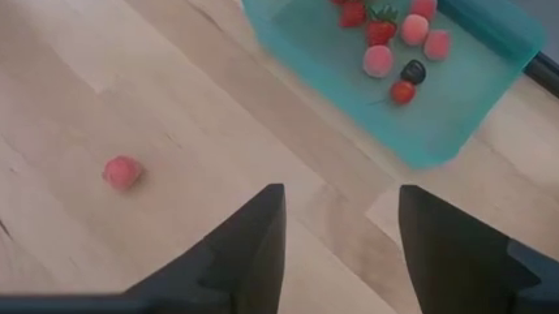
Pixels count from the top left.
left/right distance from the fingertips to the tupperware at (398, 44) Right: 8.2 cm
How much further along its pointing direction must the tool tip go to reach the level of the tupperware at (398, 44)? 38.4 cm
